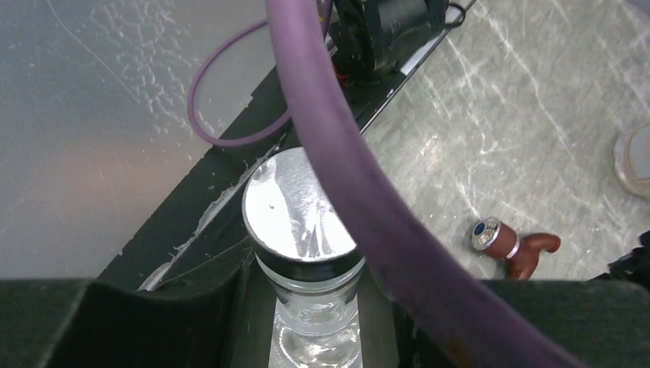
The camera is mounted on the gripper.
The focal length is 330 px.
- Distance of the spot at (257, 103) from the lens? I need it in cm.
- 38 centimetres.
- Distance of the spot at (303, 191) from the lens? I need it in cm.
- 8 centimetres.
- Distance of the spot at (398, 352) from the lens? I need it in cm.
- 6 centimetres.
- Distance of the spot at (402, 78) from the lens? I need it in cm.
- 39 centimetres.
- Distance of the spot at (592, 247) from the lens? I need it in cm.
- 36 centimetres.
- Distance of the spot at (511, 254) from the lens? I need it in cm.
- 33 centimetres.
